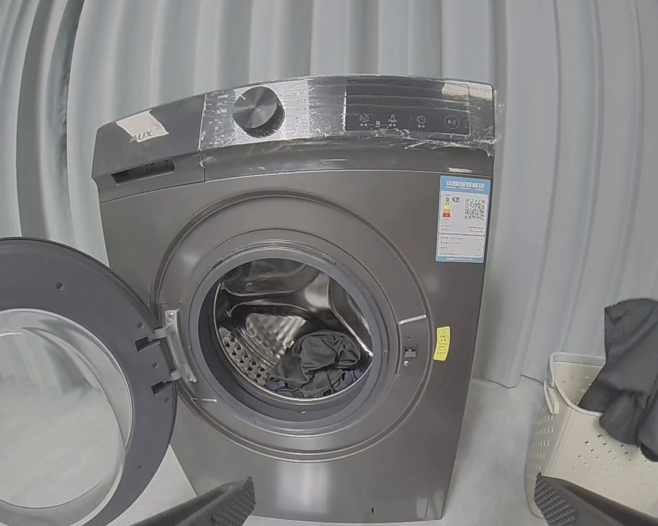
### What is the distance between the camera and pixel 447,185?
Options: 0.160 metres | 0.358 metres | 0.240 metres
0.358 metres

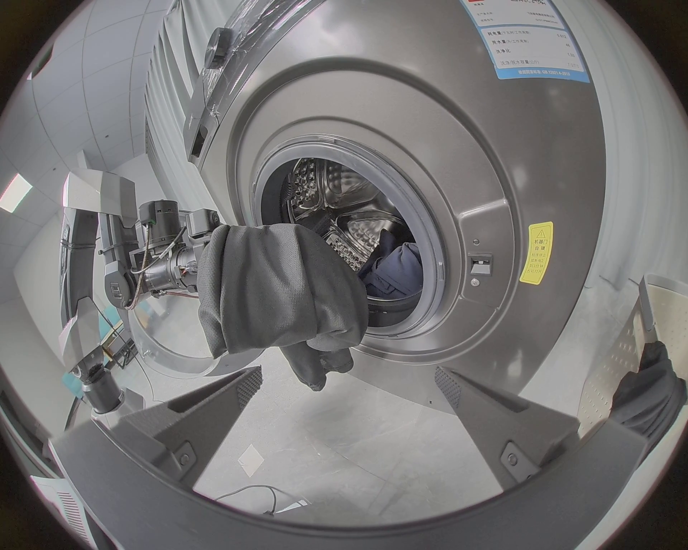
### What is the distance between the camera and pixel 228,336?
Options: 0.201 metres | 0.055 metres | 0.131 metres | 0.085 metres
0.131 metres

